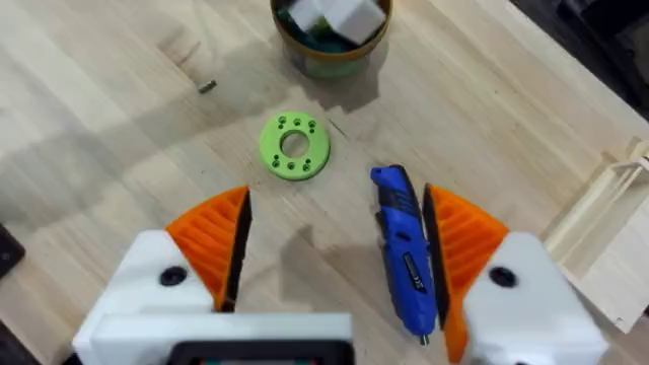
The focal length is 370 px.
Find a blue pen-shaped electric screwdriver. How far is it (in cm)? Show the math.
Pixel: (400, 214)
Endpoints: (391, 165), (422, 344)
Size in the image = sqrt((422 - 391)**2 + (344 - 165)**2) = 182 px
Physical size ~ 21.7 cm
Distance from the camera = focal length * physical size / size in the image = 370 * 21.7 / 182 = 44.1 cm
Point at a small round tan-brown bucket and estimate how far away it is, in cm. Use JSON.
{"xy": [320, 65], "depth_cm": 43.4}
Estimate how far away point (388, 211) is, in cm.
44.4
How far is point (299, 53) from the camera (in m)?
0.421
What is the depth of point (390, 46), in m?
0.518
